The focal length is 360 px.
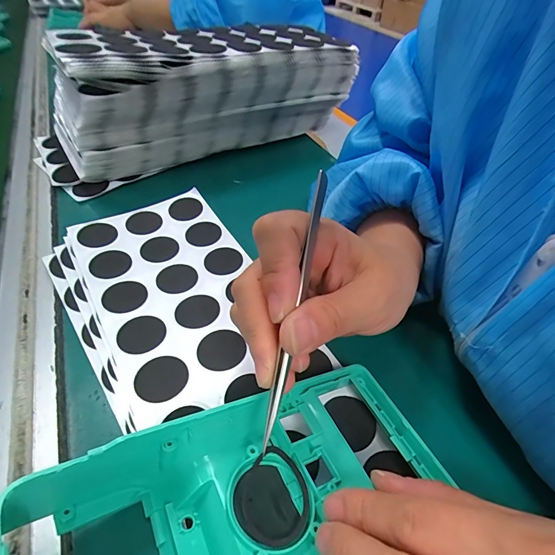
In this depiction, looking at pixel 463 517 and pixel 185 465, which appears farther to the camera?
pixel 185 465

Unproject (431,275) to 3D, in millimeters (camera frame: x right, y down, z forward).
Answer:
(99, -1, 231)

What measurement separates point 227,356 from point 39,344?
12.2 centimetres

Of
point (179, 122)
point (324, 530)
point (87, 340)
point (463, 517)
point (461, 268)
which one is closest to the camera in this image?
point (463, 517)

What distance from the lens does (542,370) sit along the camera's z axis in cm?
15.2

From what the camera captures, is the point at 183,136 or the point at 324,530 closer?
the point at 324,530

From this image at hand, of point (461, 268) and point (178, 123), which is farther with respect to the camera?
point (178, 123)

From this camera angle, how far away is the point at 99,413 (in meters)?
0.198

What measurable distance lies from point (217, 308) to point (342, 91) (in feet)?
1.067

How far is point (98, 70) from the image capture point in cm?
28.2

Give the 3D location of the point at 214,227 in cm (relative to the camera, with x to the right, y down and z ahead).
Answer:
(-5.4, -4.3, 30.7)

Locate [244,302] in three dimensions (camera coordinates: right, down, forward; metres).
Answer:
(-0.014, 0.011, 0.158)

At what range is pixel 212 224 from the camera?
309mm

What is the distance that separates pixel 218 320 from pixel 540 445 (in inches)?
7.10

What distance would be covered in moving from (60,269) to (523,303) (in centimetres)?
29.4

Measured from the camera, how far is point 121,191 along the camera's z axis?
1.184 ft

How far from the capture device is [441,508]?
0.116 meters

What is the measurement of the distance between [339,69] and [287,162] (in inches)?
4.52

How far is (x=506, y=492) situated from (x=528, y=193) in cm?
14.0

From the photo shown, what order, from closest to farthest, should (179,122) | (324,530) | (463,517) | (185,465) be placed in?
(463,517), (324,530), (185,465), (179,122)

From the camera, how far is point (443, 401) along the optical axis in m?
0.211

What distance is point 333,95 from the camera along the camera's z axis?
0.426 meters

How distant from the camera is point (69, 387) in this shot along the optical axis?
0.209 m
